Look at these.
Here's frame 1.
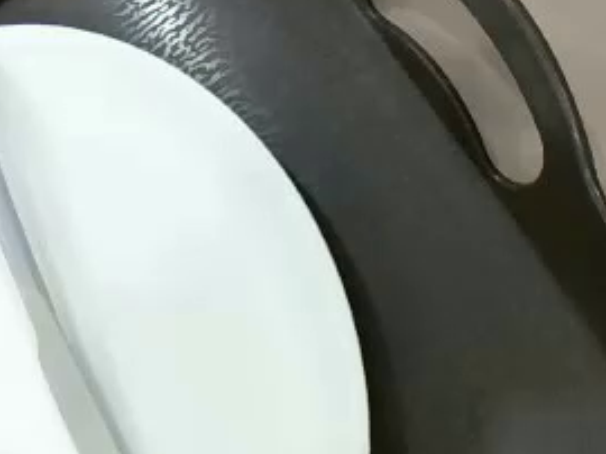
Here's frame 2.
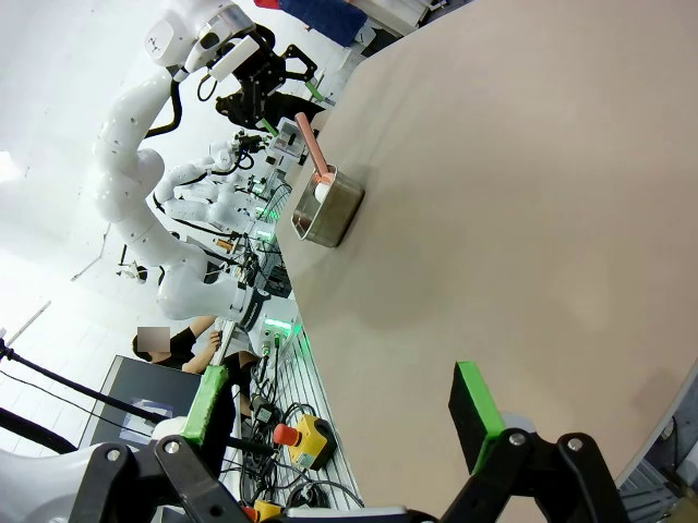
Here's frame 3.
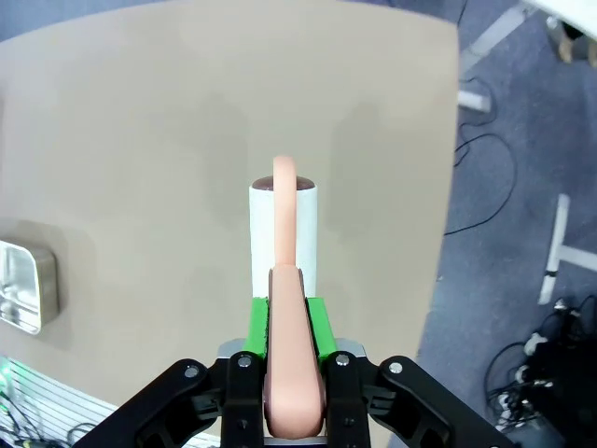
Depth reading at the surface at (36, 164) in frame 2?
154.2 inches

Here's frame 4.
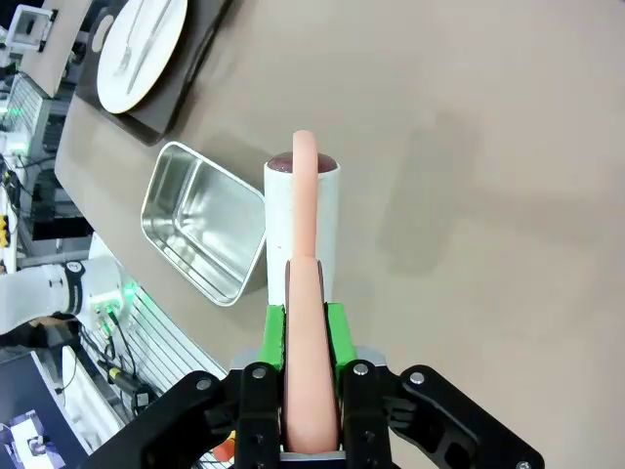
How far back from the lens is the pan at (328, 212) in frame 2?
23.0 inches

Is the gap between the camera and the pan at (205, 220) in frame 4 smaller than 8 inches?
No

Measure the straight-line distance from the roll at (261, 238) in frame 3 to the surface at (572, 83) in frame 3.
70.9 inches

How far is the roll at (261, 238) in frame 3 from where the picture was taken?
7.6 inches

